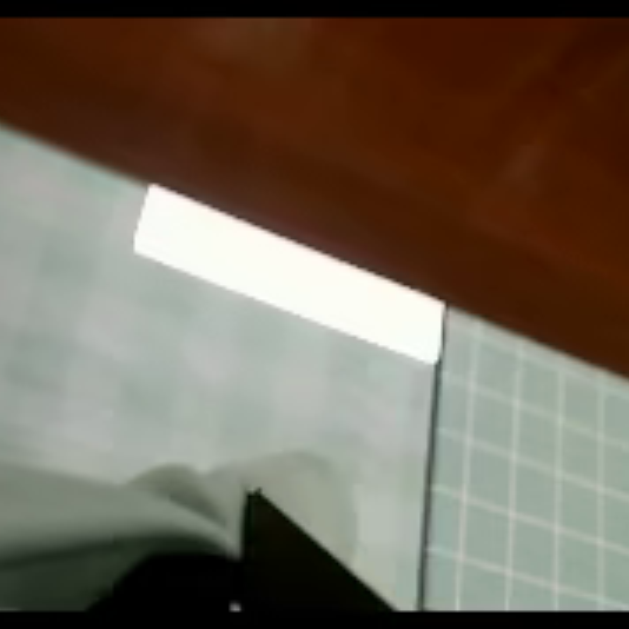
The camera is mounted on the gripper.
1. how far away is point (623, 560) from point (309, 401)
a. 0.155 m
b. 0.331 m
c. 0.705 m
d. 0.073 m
b
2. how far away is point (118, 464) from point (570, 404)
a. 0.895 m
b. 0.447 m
b
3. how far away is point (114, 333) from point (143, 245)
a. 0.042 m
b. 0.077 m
b
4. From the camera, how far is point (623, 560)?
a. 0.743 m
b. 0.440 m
a
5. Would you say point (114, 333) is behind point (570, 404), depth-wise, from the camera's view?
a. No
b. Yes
a
